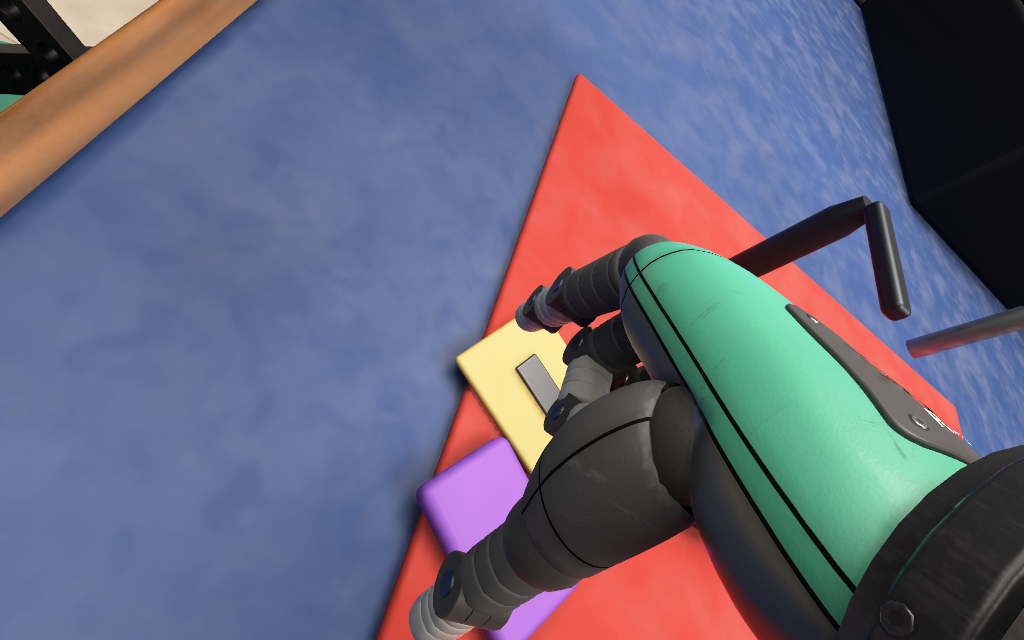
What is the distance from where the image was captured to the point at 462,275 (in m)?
0.341

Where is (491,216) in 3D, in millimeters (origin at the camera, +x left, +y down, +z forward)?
(14, -73, 375)

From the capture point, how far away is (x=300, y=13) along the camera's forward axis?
1.130 feet

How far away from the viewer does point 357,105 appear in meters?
0.343

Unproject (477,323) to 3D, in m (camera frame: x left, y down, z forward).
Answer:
(0.022, 0.002, 0.334)

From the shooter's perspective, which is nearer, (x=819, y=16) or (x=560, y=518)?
(x=560, y=518)

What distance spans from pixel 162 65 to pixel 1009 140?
1.228 metres

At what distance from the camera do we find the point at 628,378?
0.604ft

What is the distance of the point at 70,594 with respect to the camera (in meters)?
0.188

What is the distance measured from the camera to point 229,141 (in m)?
0.285

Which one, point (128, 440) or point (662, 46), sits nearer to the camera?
point (128, 440)

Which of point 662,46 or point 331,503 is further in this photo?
point 662,46

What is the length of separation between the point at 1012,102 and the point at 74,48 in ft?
4.575

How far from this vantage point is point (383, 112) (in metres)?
0.354

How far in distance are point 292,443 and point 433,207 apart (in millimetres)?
173

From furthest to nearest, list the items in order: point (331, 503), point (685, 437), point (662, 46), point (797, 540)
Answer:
point (662, 46) > point (331, 503) > point (685, 437) > point (797, 540)

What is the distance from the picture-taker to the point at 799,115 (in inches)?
33.26

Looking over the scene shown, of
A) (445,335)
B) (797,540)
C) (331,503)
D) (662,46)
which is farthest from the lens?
(662,46)

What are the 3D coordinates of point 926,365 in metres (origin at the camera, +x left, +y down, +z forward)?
(-0.588, 0.065, 0.756)

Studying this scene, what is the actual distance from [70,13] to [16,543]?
4.230 feet

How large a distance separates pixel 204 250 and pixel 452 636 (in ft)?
0.687

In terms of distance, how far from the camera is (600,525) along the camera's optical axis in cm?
10.1

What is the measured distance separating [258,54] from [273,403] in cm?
21.0
